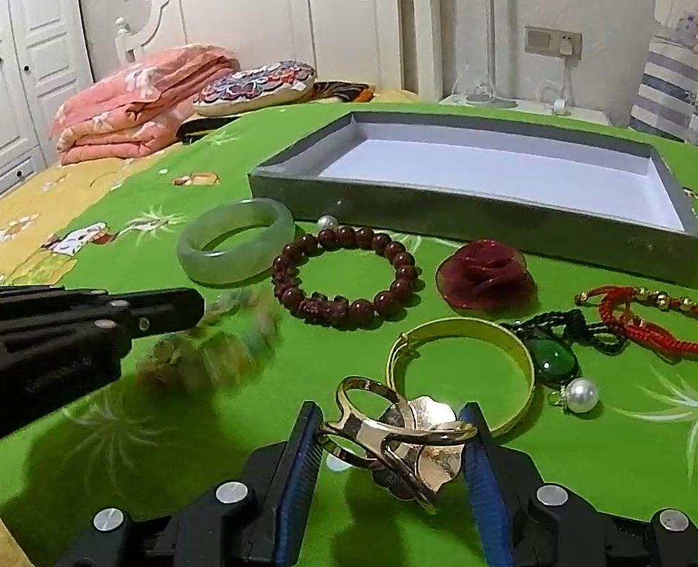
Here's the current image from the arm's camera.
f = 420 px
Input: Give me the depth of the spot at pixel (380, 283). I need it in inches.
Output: About 8.6 in.
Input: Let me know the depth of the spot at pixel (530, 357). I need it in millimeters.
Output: Close to 160 mm.
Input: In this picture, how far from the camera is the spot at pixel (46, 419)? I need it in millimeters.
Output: Close to 169 mm.
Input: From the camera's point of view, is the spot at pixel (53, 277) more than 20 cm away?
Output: yes
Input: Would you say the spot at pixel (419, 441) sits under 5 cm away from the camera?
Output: no
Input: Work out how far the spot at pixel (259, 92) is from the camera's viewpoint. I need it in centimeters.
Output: 103.5 cm or so.
